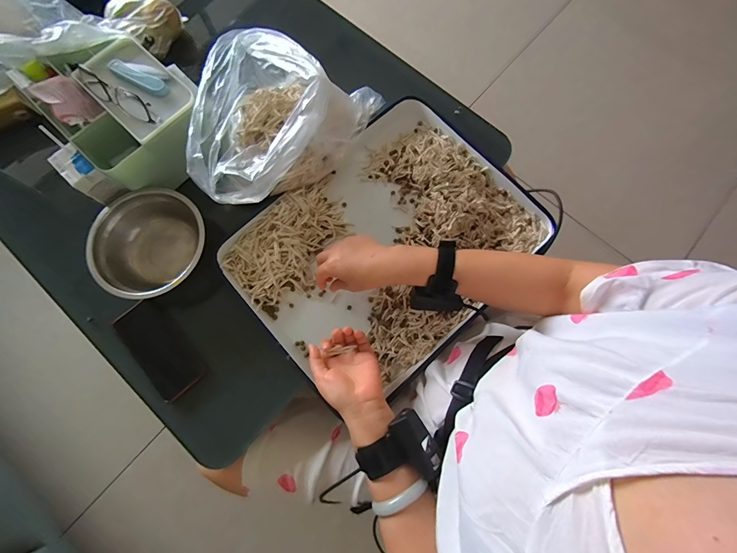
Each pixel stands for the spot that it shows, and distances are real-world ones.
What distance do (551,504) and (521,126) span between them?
1.317 m

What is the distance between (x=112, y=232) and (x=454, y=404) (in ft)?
1.775

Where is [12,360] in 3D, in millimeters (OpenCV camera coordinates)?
(-1006, 238, 943)

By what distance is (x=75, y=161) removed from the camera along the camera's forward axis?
1.572ft

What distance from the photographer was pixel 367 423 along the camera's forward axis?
1.285ft

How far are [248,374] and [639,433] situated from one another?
0.517 meters

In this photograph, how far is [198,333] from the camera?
552 mm

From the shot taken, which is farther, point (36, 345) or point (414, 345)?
point (36, 345)

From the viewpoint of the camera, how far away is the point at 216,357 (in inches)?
21.78

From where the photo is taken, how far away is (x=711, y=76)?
102.6 centimetres

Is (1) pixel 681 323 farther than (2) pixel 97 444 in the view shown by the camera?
No

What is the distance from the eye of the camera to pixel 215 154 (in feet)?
1.590

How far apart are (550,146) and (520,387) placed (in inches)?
47.11

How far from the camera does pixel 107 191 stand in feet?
1.680

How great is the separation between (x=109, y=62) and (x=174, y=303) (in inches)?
14.87

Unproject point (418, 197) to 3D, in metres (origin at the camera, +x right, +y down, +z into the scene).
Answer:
(0.085, -0.133, 0.562)

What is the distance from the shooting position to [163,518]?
898 mm

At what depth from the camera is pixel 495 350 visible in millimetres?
436

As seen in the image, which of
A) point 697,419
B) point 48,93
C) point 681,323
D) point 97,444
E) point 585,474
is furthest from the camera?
point 97,444

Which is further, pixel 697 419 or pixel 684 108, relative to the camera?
pixel 684 108

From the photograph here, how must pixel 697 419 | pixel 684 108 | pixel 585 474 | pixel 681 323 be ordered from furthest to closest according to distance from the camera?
pixel 684 108 → pixel 681 323 → pixel 585 474 → pixel 697 419

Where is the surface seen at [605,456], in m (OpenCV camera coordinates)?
(0.151, 0.115, 0.214)

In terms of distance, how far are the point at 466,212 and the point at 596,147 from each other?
38.63 inches
